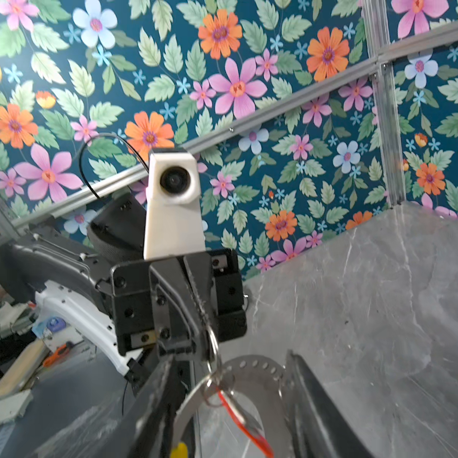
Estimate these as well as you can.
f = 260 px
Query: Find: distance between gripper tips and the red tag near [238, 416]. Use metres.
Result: About 0.04 m
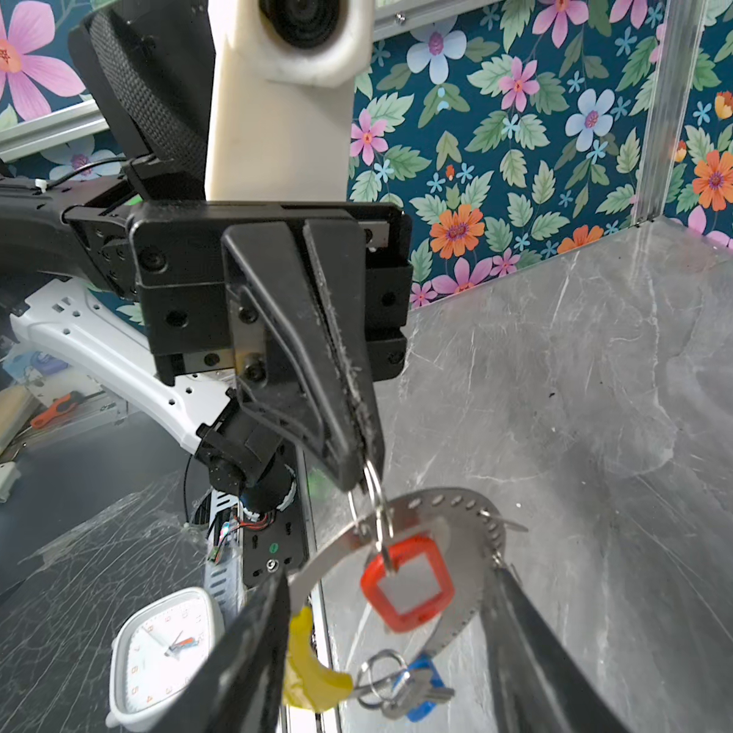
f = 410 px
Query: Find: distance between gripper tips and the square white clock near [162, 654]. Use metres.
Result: About 0.40 m
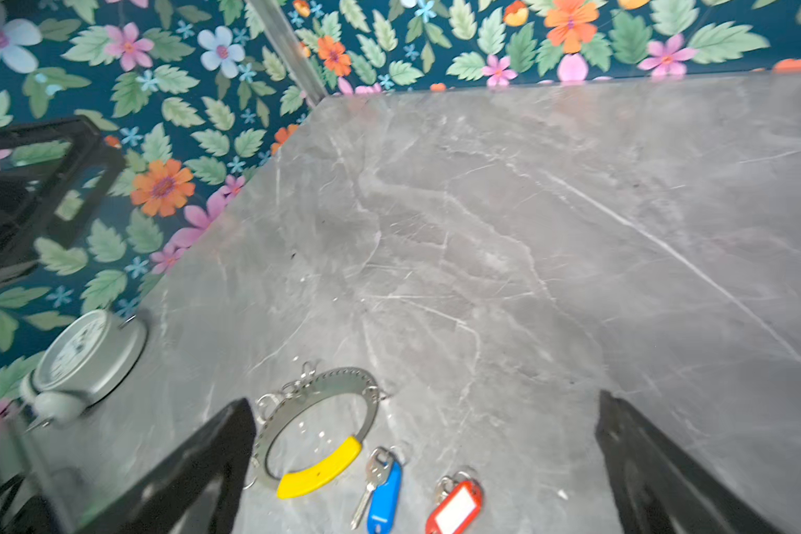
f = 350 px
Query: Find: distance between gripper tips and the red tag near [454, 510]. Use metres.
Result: About 0.22 m
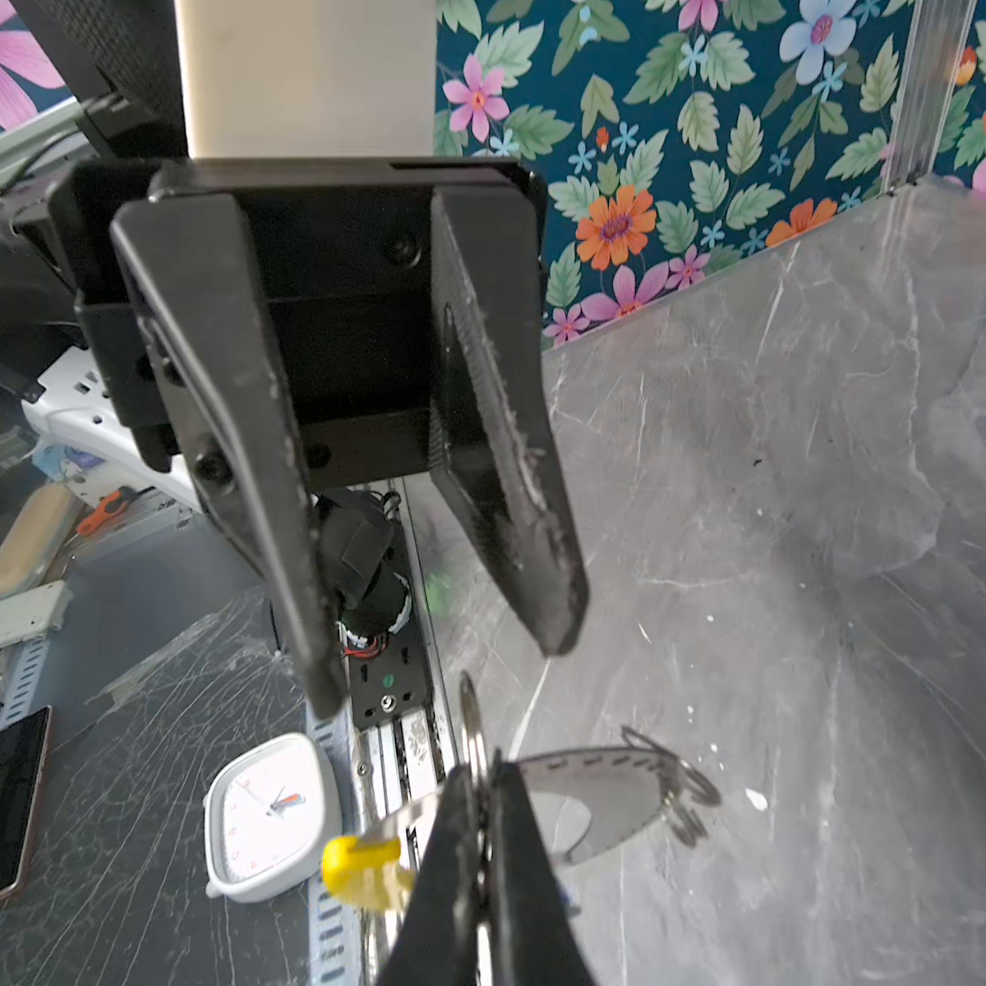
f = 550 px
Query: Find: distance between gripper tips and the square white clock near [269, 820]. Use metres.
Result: About 0.40 m
